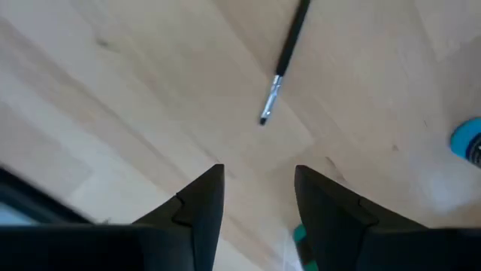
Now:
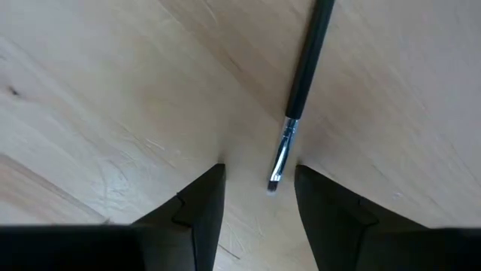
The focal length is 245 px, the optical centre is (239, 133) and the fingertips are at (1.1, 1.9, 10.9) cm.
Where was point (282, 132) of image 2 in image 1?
[271, 85]
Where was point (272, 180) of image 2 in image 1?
[263, 117]
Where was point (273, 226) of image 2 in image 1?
[260, 148]
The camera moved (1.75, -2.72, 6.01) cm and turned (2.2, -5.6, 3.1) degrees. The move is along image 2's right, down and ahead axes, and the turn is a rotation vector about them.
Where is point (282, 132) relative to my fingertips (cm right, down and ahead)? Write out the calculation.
Same point in image 1: (271, 85)
Lens distortion: small
With the camera's turn undone = (271, 85) rotated by (-2.2, 5.6, -3.1) degrees = (293, 92)
Disparity in y = 92 - 132 = -40 px
Pixels from centre = 92 - 133 = -41 px
Depth = (focal length * move down - pixels from centre * move ahead) / disparity = (245 * (-2.72) - (-41) * 6.01) / (-40) = (-666.4 - (-246.41)) / (-40) = -419.99 / (-40) = 10.5 cm
Right of the camera = (x - centre x) * depth / focal length = (282 - 239) * 10.5 / 245 = 1.8 cm
Down from the camera = (y - centre y) * depth / focal length = (132 - 133) * 10.5 / 245 = 0.0 cm
From the fingertips = (right, down, depth) - fingertips = (1.8, 0.0, 10.5) - (1.1, 1.9, 10.9) = (0.7, -1.9, -0.4) cm
Is that point where the fingertips would close? no
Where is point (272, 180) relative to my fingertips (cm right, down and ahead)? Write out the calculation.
Same point in image 1: (263, 117)
Lens distortion: small
With the camera's turn undone = (263, 117) rotated by (-2.2, 5.6, -3.1) degrees = (287, 124)
Disparity in y = 124 - 180 = -56 px
Pixels from centre = 124 - 133 = -9 px
Depth = (focal length * move down - pixels from centre * move ahead) / disparity = (245 * (-2.72) - (-9) * 6.01) / (-56) = (-666.4 - (-54.09)) / (-56) = -612.31 / (-56) = 10.9 cm
Right of the camera = (x - centre x) * depth / focal length = (272 - 239) * 10.9 / 245 = 1.5 cm
Down from the camera = (y - centre y) * depth / focal length = (180 - 133) * 10.9 / 245 = 2.1 cm
From the fingertips = (right, down, depth) - fingertips = (1.5, 2.1, 10.9) - (1.1, 1.9, 10.9) = (0.4, 0.2, 0.0) cm
Is that point where the fingertips would close? yes
